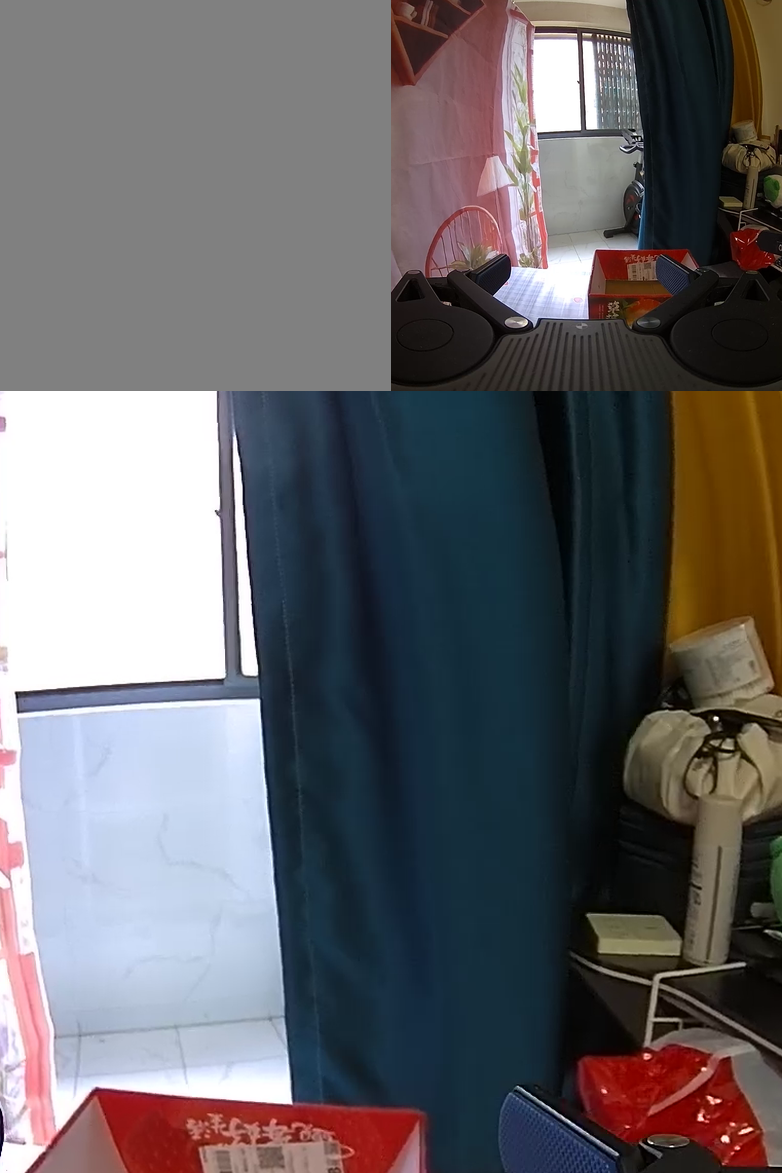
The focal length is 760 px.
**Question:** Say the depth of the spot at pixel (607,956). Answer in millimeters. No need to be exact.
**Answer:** 702

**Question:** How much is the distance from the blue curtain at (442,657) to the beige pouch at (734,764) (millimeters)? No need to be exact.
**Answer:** 303

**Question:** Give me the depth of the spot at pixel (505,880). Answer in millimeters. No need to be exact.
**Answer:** 677

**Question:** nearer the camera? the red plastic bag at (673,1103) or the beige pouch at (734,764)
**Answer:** red plastic bag

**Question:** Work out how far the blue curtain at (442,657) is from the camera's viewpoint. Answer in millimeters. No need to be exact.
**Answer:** 656

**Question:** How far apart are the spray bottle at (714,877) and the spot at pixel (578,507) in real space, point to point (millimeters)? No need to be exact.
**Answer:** 362

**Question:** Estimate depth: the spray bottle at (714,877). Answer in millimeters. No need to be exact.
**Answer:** 655

